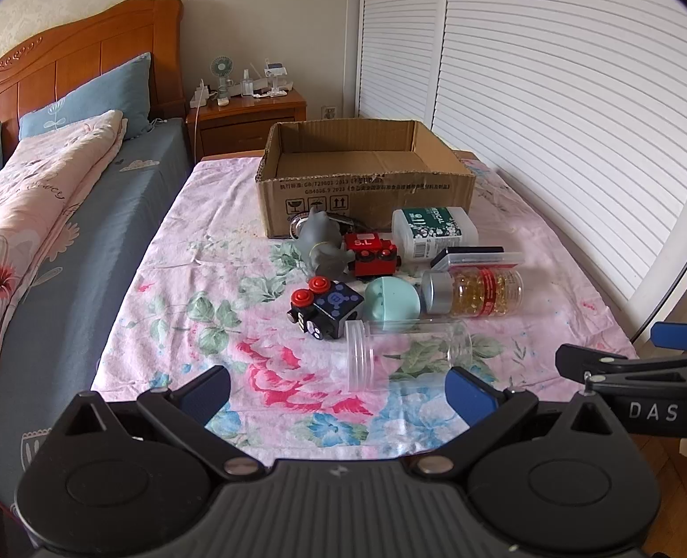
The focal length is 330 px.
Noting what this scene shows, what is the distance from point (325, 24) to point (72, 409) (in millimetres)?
1731

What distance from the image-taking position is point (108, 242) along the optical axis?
0.52 m

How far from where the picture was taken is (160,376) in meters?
0.24

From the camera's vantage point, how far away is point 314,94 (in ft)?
4.88

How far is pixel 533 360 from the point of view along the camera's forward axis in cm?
25.8

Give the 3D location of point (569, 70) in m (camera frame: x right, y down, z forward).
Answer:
(0.410, -0.384, 0.401)

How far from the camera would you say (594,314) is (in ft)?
0.98

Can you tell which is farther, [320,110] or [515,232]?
[320,110]

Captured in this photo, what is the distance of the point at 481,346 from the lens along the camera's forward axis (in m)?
0.27

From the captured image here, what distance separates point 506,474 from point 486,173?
59.4 centimetres

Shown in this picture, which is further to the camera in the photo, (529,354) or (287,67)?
(287,67)

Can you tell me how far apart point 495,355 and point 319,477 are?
25.4cm

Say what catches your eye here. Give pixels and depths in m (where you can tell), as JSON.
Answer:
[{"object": "wooden nightstand", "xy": [249, 117], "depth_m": 1.122}, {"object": "white-and-green bottle", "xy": [433, 230], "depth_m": 0.332}, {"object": "clear empty jar", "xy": [404, 352]}, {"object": "red toy train", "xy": [373, 255], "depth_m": 0.321}, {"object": "empty cardboard box", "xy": [364, 188], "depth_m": 0.349}, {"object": "mint round case", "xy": [391, 303], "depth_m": 0.281}]

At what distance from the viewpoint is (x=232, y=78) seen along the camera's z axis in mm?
1264

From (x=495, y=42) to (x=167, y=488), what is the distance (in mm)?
853

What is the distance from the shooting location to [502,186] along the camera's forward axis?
0.51 meters

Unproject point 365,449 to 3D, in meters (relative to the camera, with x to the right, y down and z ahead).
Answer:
(0.016, 0.116, 0.205)
